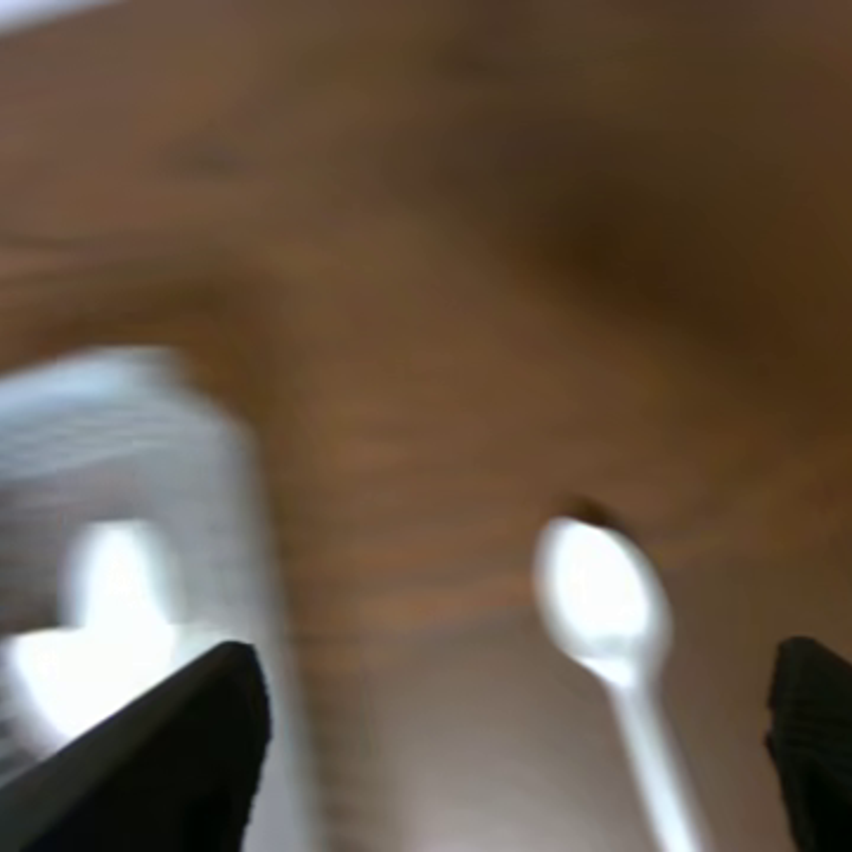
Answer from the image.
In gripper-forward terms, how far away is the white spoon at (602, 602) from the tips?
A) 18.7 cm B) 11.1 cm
A

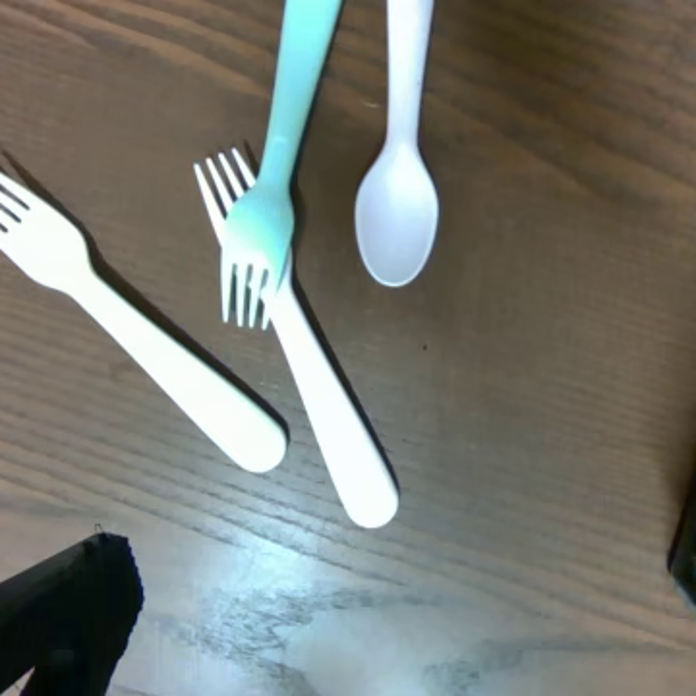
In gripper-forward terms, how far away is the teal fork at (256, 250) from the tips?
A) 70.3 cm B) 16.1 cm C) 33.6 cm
B

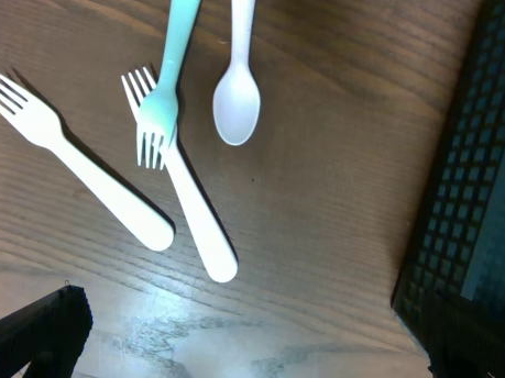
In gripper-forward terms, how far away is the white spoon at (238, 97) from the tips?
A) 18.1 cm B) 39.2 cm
A

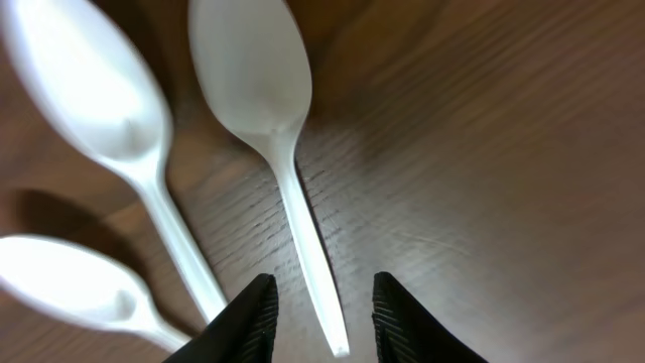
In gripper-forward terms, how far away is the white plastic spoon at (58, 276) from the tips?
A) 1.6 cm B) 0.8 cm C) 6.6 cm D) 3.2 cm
D

